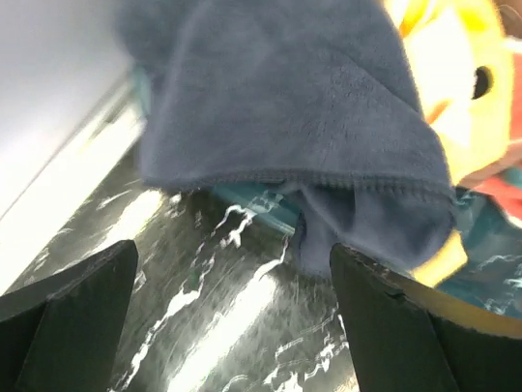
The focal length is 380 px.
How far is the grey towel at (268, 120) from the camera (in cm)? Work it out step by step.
Real span ~ 14.6 cm
Edge pixels: (147, 126), (421, 113)
Apparent span = sqrt((421 - 147)**2 + (126 - 113)**2) = 274 px
Depth = focal length * real span / apparent span = 380 * 14.6 / 274 = 20.2 cm
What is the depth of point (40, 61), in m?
0.203
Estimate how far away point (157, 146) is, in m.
0.190
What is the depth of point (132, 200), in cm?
30.4
